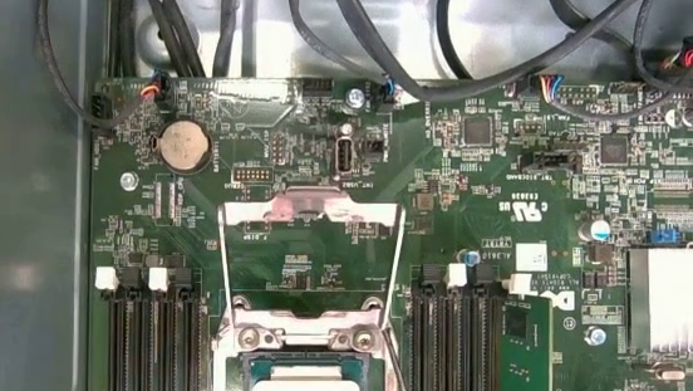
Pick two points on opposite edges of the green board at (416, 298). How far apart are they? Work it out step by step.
Physical size ≈ 22.4 cm
Endpoints: (89, 295), (626, 301)
Apparent size = √((626 - 89)² + (301 - 295)²) = 537 px
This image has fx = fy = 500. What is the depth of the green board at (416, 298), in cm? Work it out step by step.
Distance = focal length × physical size / apparent size = 500 × 22.4 / 537 = 20.9 cm
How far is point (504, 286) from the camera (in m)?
0.194
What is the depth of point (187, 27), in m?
0.221
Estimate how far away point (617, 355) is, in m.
0.206
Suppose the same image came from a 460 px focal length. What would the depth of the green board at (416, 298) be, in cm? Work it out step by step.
Distance = focal length × physical size / apparent size = 460 × 22.4 / 537 = 19.2 cm
